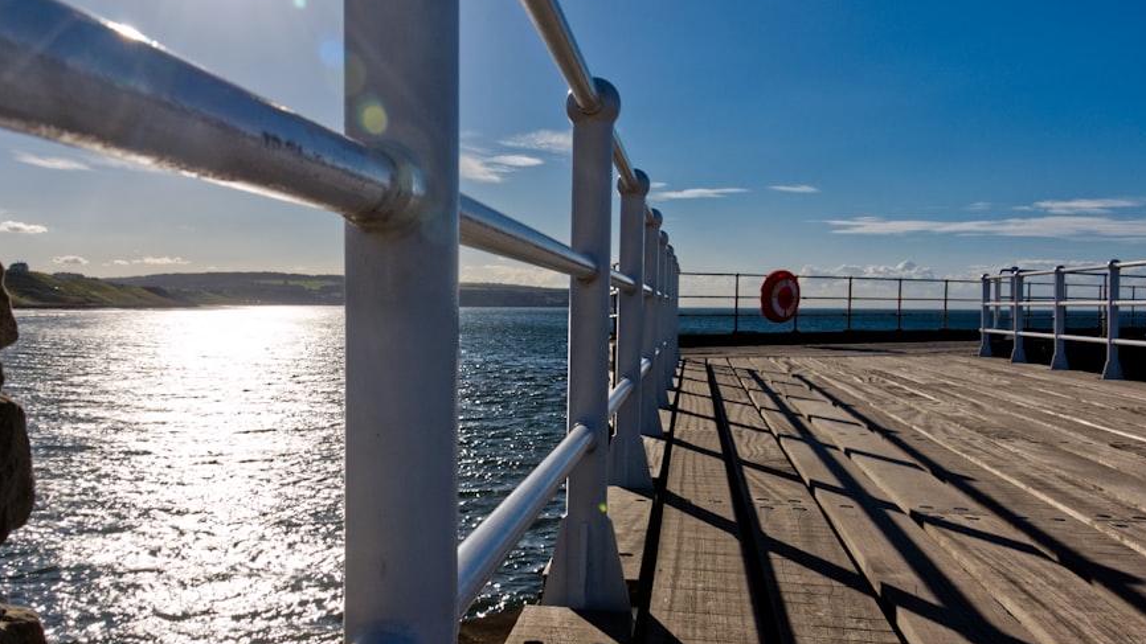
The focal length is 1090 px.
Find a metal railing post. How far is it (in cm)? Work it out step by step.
Position in the image: (588, 376)
Endpoints: (588, 608), (598, 80)
Size in the image = √((598 - 588)² + (608 - 80)²) = 528 px
Real size ≈ 111.2 cm
Depth = focal length × real size / size in the image = 1090 × 111.2 / 528 = 229.6 cm
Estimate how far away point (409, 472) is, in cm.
114.7
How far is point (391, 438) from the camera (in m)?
1.140
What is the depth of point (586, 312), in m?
2.304
